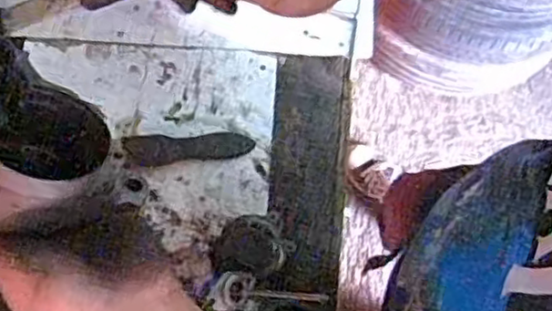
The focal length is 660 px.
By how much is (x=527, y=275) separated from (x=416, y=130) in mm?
1258

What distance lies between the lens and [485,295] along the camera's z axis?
0.38m

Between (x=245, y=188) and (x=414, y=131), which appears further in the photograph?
(x=414, y=131)

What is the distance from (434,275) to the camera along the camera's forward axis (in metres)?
0.46

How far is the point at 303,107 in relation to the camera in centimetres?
91.9

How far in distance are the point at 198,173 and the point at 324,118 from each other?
19.1cm

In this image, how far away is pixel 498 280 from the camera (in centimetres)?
37.3

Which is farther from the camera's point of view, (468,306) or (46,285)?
(468,306)

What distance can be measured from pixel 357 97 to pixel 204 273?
2.943 ft

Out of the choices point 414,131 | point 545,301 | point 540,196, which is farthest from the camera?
point 414,131

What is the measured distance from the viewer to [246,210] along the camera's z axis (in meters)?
0.88

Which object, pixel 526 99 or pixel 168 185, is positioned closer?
pixel 168 185

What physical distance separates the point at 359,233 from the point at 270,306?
2.564 ft

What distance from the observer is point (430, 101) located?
1.61 meters

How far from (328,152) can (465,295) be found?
51.9 cm

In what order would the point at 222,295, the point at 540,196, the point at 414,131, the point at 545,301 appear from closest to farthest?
the point at 545,301, the point at 540,196, the point at 222,295, the point at 414,131

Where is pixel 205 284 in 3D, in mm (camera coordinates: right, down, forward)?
(-83, 150, 771)

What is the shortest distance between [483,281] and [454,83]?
124.3cm

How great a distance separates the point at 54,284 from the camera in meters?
0.33

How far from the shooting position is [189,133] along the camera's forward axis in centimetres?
89.7

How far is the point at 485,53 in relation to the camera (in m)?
1.35

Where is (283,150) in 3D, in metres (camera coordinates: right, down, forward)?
(0.011, -0.007, 0.905)

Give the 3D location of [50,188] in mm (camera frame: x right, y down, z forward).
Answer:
(-114, 17, 332)
